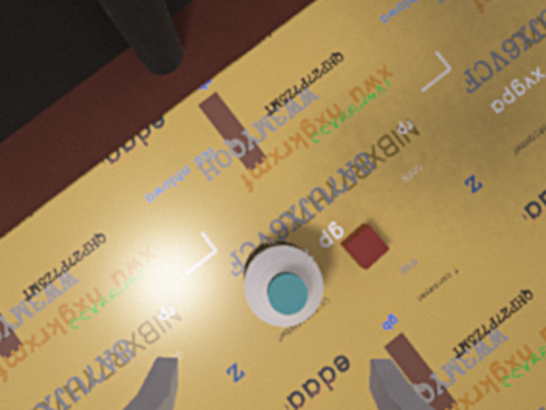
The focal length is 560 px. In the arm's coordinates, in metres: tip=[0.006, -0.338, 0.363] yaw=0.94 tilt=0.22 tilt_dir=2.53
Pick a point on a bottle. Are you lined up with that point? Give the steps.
Bottle: pixel (281, 283)
Going straight down, the gripper lands at: (250, 250)
Error right in the picture ~ 0.022 m
Error up in the picture ~ -0.013 m
Picture right, in the arm's axes = (cos(yaw), sin(yaw)) = (cos(0.94), sin(0.94)) = (0.590, 0.808)
Picture up, in the arm's axes = (-sin(yaw), cos(yaw)) = (-0.808, 0.590)
Move = error right * picture right + error up * picture up = 0.022 * (0.590, 0.808) + (-0.013) * (-0.808, 0.590) = (0.023, 0.010) m
Target = tip + move = (0.006, -0.338) + (0.023, 0.010) = (0.029, -0.328) m
Distance to move = sqrt(0.023**2 + 0.010**2) = 0.025 m
Lined up (within 0.02 m)? 0.025 >= 0.02, so no
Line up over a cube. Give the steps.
Cube: pixel (365, 246)
Going straight down, the gripper lands at: (250, 250)
Error right in the picture ~ 0.107 m
Error up in the picture ~ 0.008 m
Picture right, in the arm's axes = (cos(yaw), sin(yaw)) = (cos(0.94), sin(0.94)) = (0.590, 0.808)
Picture up, in the arm's axes = (-sin(yaw), cos(yaw)) = (-0.808, 0.590)
Move = error right * picture right + error up * picture up = 0.107 * (0.590, 0.808) + 0.008 * (-0.808, 0.590) = (0.057, 0.091) m
Target = tip + move = (0.006, -0.338) + (0.057, 0.091) = (0.063, -0.247) m
Distance to move = sqrt(0.057**2 + 0.091**2) = 0.107 m
Lined up before the move (within 0.02 m)? 0.107 >= 0.02, so no
